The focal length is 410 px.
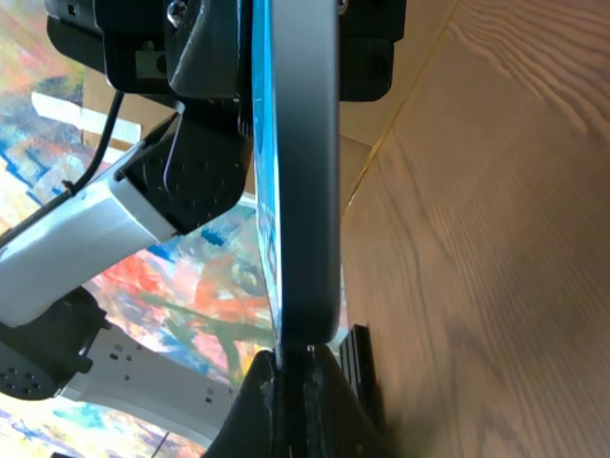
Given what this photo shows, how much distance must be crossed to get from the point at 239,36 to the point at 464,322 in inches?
15.88

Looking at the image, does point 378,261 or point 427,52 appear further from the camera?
point 427,52

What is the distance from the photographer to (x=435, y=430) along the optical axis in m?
0.420

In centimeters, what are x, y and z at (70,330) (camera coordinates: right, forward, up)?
(-21.2, 35.9, -9.1)

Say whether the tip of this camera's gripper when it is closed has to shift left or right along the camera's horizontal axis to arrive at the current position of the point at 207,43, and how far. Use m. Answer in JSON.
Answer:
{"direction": "left", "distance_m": 0.019}

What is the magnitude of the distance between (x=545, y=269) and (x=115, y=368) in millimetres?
393

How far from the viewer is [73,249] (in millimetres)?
273

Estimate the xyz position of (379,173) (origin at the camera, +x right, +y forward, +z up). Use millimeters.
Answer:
(144, 816, 108)

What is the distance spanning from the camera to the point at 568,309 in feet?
1.045

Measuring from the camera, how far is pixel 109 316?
1.228m

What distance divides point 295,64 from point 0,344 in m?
0.369

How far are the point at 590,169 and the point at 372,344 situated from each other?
371 mm

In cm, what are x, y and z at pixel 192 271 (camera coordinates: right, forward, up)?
(-30.8, 111.3, -11.6)

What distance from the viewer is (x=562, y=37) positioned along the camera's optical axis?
0.421 meters

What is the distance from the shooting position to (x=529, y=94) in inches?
17.44

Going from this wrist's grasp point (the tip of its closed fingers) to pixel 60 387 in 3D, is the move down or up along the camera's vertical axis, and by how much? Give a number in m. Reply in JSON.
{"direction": "down", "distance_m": 0.103}

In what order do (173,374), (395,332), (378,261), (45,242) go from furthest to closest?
1. (378,261)
2. (395,332)
3. (173,374)
4. (45,242)

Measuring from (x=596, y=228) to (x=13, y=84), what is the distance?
3.304 ft

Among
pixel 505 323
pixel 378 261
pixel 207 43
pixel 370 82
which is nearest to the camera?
pixel 207 43

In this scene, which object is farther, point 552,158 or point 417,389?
point 417,389

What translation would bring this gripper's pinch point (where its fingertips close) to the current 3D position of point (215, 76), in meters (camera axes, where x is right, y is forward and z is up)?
(-0.019, 0.020, 0.077)

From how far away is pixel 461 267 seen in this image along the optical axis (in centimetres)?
46.1

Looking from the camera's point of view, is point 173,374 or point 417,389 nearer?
point 173,374

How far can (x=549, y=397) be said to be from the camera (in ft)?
1.019

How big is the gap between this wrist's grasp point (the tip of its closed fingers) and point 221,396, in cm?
39.3

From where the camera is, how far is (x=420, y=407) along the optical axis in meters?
0.457

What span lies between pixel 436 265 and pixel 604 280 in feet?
0.727
